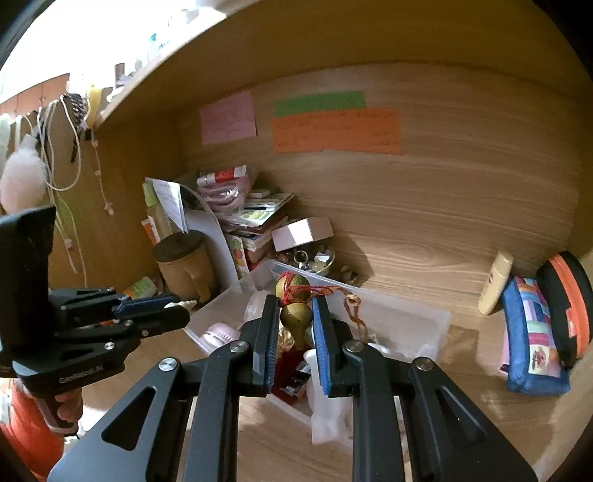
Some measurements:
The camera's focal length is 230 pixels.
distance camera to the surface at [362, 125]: 27.5 cm.
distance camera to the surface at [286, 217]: 39.4 cm.
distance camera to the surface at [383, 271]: 36.7 cm.
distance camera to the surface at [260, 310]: 25.9 cm.
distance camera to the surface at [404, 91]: 22.0 cm.
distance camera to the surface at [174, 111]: 39.0 cm.
